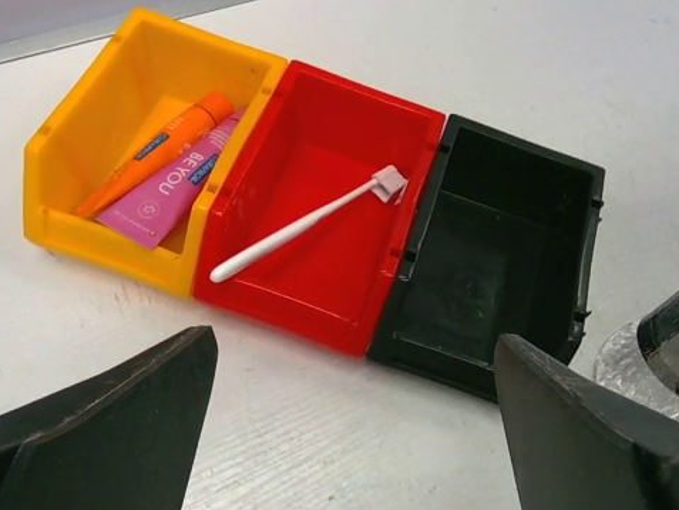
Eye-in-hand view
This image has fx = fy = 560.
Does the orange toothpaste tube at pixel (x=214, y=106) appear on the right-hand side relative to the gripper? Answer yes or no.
No.
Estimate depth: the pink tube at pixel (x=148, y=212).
37.3 cm.
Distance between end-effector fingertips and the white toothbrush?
30.8 cm.
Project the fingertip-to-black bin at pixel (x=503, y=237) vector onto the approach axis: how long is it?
23.4 cm.
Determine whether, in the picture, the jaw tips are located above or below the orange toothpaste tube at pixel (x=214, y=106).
Below.
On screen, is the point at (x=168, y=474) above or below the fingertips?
Below.
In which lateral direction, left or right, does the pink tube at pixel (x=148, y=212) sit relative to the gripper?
Left.
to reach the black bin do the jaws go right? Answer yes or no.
Yes.
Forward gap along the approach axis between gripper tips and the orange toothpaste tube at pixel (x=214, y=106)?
29.3 cm.
